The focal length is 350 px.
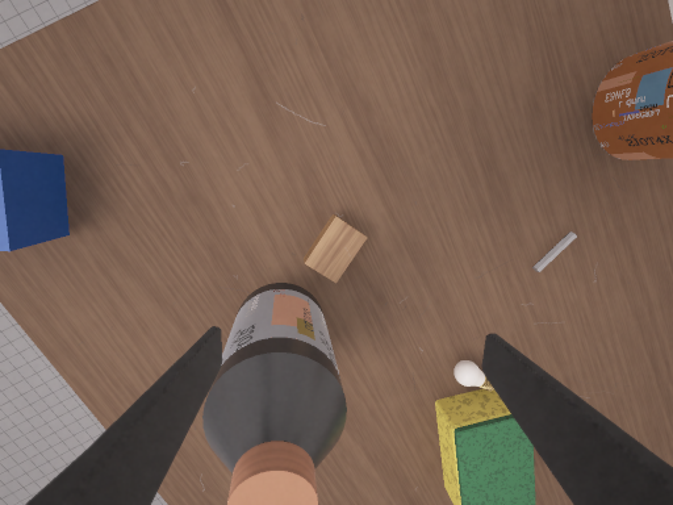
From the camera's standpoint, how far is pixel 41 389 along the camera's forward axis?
3.124 ft

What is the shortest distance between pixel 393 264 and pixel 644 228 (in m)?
0.212

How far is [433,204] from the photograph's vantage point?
256mm

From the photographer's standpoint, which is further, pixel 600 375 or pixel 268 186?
pixel 600 375

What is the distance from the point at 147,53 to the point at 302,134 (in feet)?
0.339

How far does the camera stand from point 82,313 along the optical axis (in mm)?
238

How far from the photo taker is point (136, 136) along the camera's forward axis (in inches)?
8.66

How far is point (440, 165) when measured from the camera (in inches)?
9.87

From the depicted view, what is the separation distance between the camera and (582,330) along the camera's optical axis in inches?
11.73

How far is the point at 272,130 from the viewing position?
0.756 ft

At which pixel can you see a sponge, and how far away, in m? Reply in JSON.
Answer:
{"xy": [484, 451], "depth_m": 0.260}

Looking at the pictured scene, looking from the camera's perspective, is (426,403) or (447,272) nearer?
(447,272)

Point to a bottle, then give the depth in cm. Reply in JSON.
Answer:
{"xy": [276, 399], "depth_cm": 13.9}

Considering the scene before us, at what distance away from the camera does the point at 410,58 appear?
0.232m

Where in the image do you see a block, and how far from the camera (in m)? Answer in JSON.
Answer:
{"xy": [334, 249], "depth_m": 0.236}

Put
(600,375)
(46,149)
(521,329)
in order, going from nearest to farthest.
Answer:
(46,149)
(521,329)
(600,375)

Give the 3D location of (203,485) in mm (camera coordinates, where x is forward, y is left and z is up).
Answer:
(280, 107, -187)

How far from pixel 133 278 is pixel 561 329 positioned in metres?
0.337

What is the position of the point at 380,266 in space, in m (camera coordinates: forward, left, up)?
(0.261, -0.033, -0.010)

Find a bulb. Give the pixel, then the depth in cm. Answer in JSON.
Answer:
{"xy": [471, 375], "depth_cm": 27.0}

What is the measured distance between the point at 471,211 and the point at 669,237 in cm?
17.9
